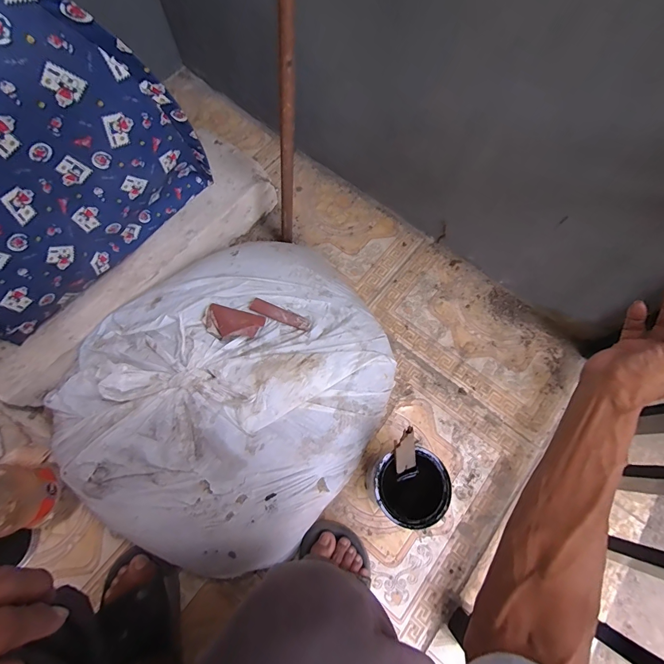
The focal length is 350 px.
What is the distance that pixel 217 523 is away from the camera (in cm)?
48.0

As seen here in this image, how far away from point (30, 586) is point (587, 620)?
1.265 feet

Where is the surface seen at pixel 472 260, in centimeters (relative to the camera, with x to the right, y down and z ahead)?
(28.6, -14.6, 70.8)

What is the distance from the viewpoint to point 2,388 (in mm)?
544

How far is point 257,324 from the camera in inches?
21.69

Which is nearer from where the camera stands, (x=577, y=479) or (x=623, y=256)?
(x=577, y=479)

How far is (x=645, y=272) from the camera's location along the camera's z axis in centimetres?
51.2

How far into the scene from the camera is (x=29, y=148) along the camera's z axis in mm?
387

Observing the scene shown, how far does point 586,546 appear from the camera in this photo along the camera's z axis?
28.1cm

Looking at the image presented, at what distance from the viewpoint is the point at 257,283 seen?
0.58 m

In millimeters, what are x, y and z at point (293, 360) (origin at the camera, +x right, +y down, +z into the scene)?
(-59, 43, 528)

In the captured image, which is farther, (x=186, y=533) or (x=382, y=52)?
(x=382, y=52)

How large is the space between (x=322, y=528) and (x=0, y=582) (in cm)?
42.6

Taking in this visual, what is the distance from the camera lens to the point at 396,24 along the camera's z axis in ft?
1.61

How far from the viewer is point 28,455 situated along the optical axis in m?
0.55

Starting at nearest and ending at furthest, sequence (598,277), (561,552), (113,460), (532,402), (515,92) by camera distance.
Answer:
(561,552) → (515,92) → (113,460) → (598,277) → (532,402)

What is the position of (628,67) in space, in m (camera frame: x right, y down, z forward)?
(0.299, -0.267, 0.350)

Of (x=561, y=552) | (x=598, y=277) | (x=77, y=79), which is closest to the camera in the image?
(x=561, y=552)

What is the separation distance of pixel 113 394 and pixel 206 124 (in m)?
0.69

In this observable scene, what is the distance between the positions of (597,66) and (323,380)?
488 mm

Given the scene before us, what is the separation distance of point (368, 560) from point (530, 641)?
0.31 meters

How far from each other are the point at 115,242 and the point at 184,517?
0.44 metres

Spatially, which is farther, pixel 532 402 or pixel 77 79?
pixel 532 402
